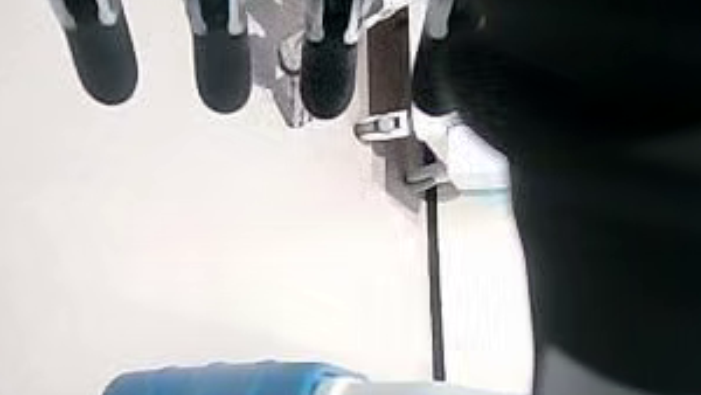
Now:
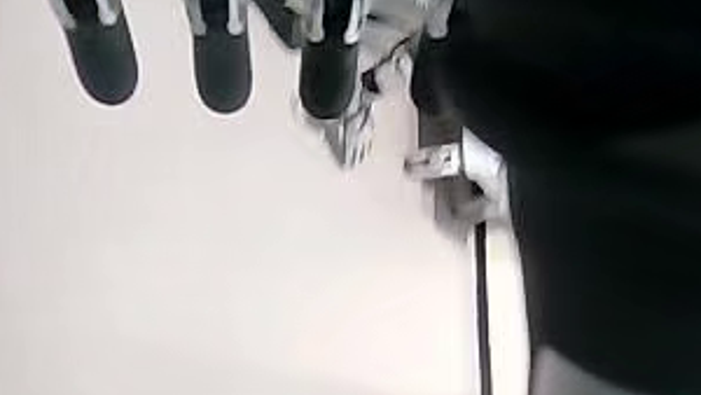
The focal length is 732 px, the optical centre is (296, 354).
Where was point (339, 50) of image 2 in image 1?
on the gripper
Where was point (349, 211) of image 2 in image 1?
[293, 176]
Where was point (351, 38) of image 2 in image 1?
on the gripper
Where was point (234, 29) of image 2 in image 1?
on the gripper
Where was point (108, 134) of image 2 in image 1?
[43, 79]
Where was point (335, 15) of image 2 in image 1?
on the gripper
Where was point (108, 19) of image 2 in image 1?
on the gripper
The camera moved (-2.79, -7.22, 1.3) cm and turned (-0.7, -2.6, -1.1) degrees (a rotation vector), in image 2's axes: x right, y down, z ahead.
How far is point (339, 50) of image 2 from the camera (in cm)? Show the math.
In image 1: it moves with the camera, so can't triangulate
Depth ≈ 17.6 cm
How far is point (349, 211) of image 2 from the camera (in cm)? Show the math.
In image 1: (293, 176)
Lens distortion: small
With the camera's turn undone = (293, 176) rotated by (0.7, 2.6, 1.1) degrees = (330, 167)
Parallax in y = 167 − 211 = -44 px
Pixels from centre = 167 − 354 = -187 px
Depth = (focal length × move down − pixels from centre × move ahead) / parallax = (732 × (-7.22) − (-187) × 1.3) / (-44) = (-5285.04 − (-243.1)) / (-44) = -5041.94 / (-44) = 114.6 cm
